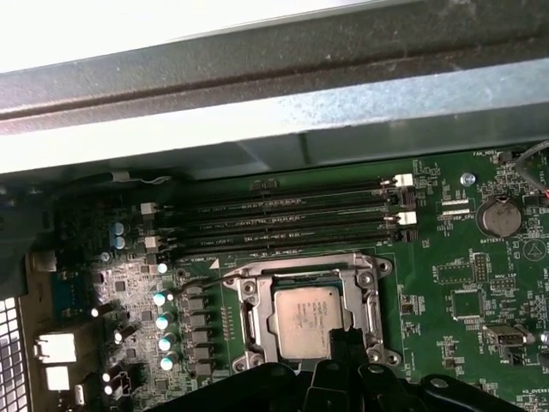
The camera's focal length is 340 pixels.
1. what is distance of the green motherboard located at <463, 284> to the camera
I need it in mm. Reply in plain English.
From where the picture was taken, the green motherboard located at <463, 284> is about 196 mm away.
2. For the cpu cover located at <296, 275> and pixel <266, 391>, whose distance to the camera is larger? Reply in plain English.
As for the cpu cover located at <296, 275> and pixel <266, 391>, the farther away is the cpu cover located at <296, 275>.
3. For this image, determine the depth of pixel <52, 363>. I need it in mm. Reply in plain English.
Pixel <52, 363> appears at a camera distance of 199 mm.
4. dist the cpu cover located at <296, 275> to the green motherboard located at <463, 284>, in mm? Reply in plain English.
Measured point to point, the cpu cover located at <296, 275> and the green motherboard located at <463, 284> are 97 mm apart.
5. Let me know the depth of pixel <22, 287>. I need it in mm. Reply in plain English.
The estimated depth of pixel <22, 287> from the camera is 195 mm.
